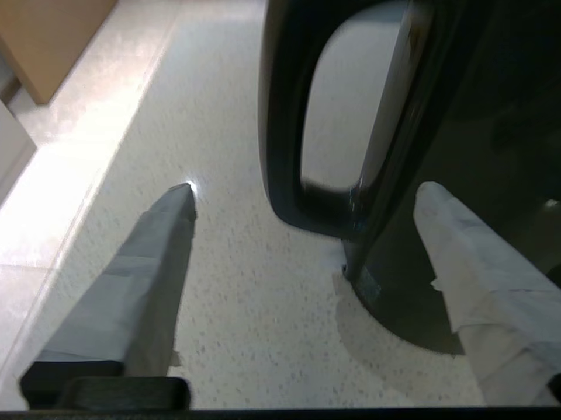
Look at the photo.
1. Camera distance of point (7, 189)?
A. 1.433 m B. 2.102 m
A
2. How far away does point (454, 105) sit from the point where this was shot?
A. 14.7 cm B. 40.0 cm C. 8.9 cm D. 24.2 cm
A
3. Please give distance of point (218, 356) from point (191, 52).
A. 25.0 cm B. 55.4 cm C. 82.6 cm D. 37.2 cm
D
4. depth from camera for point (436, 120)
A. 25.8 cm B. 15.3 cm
B
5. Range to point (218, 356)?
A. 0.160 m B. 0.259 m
B
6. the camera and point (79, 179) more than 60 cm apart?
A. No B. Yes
B
